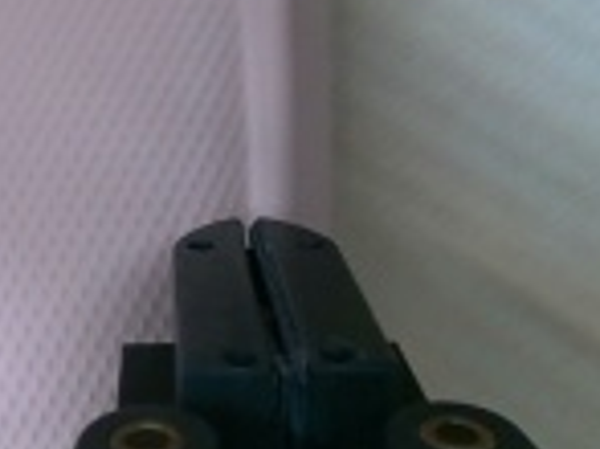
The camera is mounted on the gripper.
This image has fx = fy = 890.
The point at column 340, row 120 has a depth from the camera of 5.3 in.
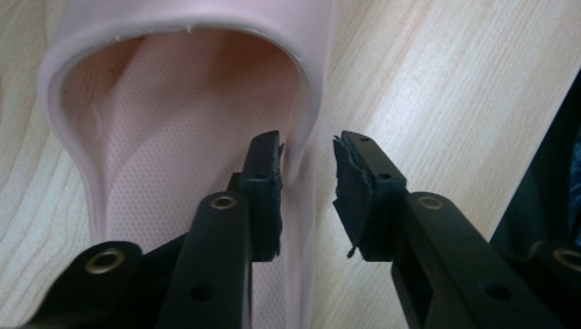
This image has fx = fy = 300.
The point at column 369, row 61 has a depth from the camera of 5.9 in.
